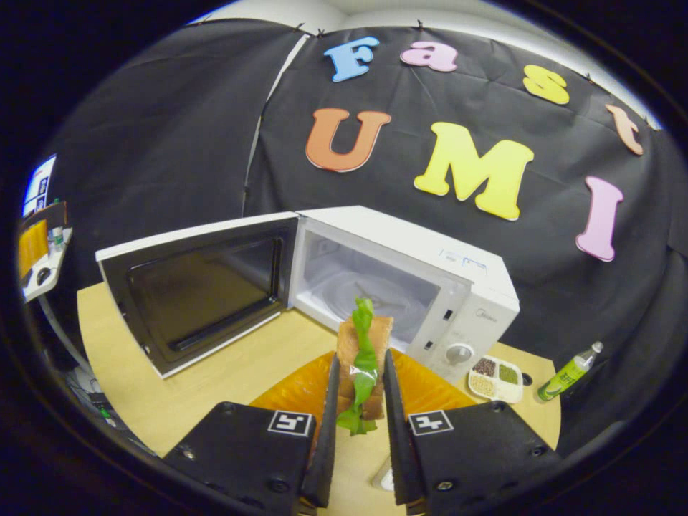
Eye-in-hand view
1. which is nearer, point (419, 347) or point (391, 120)
A: point (391, 120)
B: point (419, 347)
B
2. i need the depth for point (489, 172)
A: 90.7 cm
B: 33.2 cm
C: 54.9 cm
C
3. Range to point (251, 282)?
A: 76.1 cm
B: 38.1 cm
B
4. How much distance lies between point (251, 282) and point (489, 172), point to point?
A: 34.0 cm
B: 70.9 cm
C: 16.3 cm
D: 7.8 cm
B
5. Between point (253, 319) and point (317, 99), which is further from where the shot was taken?
A: point (317, 99)
B: point (253, 319)
A
